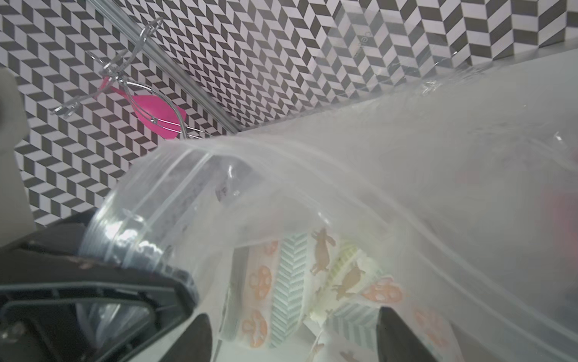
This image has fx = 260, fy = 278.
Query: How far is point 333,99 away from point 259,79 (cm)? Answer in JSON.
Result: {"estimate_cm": 17.8}
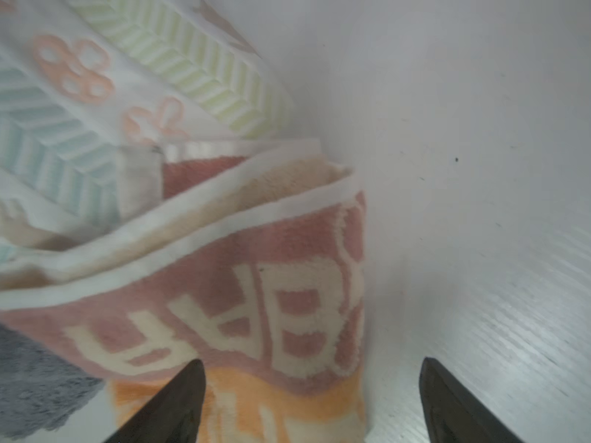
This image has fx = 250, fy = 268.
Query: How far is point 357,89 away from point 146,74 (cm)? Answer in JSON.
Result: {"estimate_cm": 10.7}
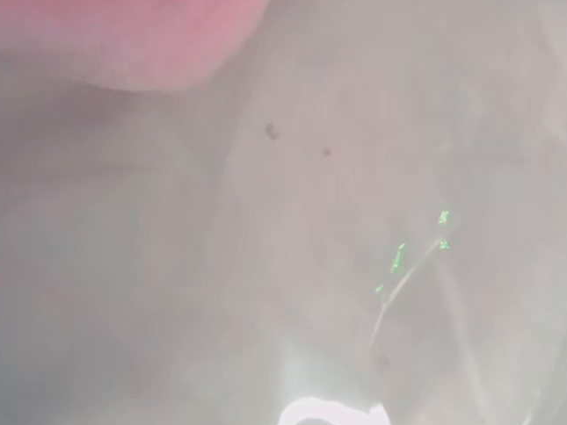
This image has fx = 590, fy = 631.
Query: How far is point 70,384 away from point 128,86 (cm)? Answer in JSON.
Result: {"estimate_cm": 7.1}
